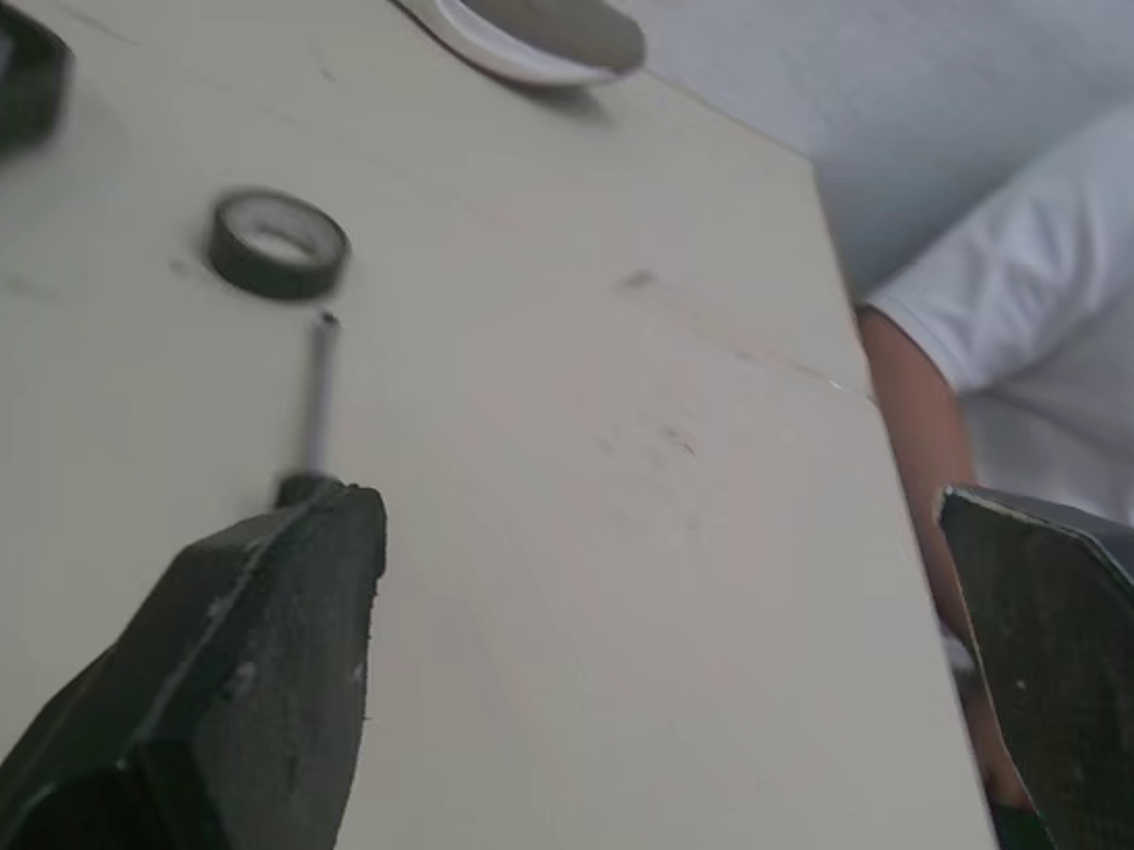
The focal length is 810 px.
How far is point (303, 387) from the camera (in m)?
0.257
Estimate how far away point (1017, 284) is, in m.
0.650
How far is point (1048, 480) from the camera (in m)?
0.673
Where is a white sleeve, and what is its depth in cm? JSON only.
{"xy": [1056, 243], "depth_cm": 63.8}
